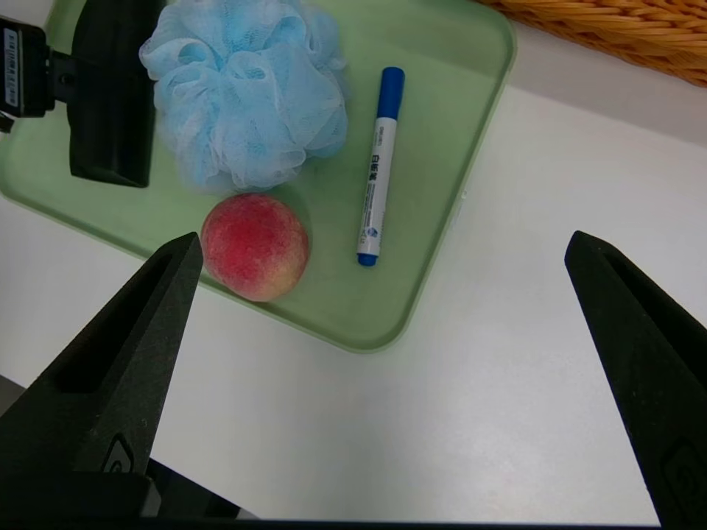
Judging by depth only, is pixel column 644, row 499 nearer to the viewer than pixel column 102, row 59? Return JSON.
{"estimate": true}
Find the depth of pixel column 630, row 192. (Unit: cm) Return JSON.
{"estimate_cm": 33.5}
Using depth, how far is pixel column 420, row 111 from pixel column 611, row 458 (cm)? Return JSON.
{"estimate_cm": 27.7}
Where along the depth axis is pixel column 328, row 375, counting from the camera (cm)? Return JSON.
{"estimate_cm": 35.5}
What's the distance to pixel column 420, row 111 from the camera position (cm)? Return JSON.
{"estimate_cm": 36.0}
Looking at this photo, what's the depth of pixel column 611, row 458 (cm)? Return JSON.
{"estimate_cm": 32.2}
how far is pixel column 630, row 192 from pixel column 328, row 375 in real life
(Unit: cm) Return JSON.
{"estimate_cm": 25.0}
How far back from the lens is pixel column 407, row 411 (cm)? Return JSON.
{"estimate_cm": 34.5}
